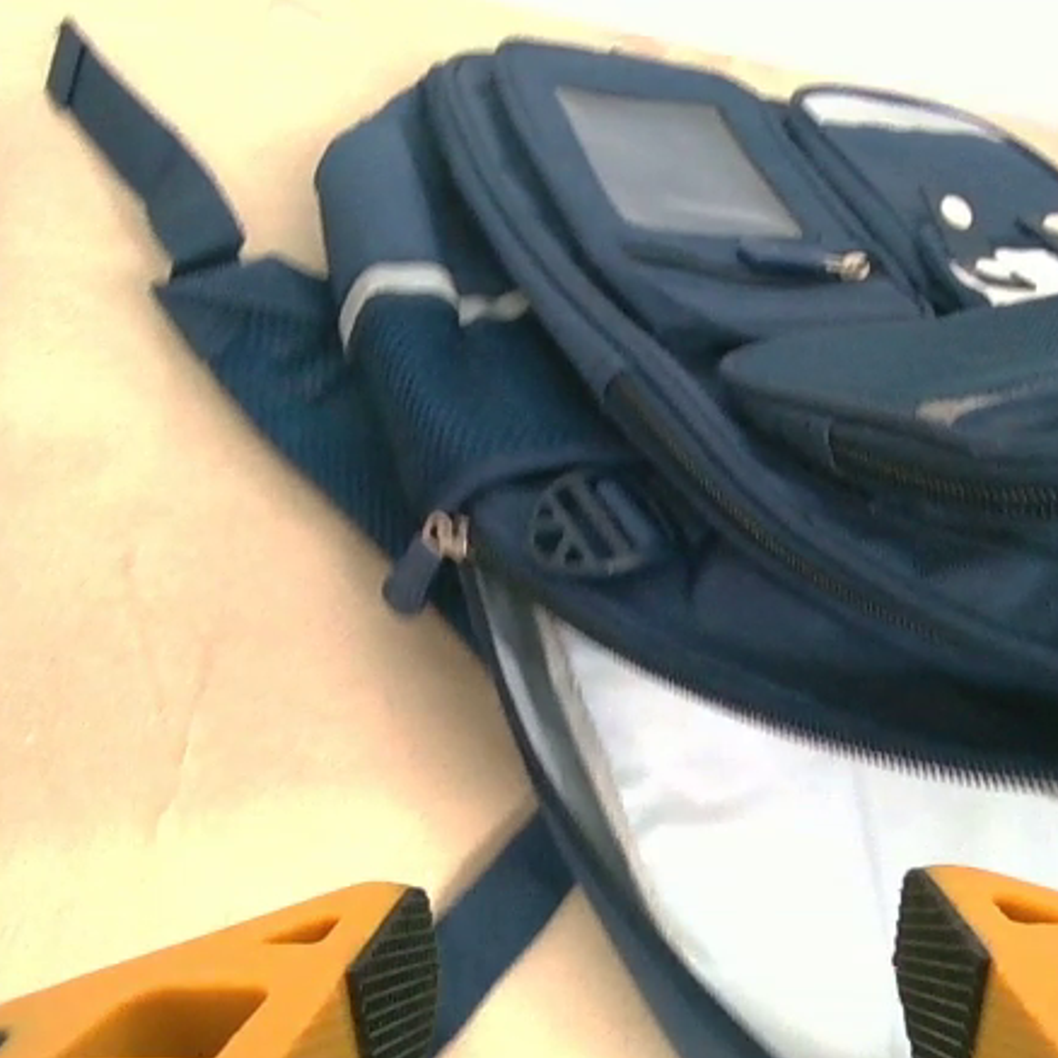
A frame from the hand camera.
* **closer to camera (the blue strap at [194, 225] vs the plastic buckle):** the plastic buckle
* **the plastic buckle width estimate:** 1.3 inches
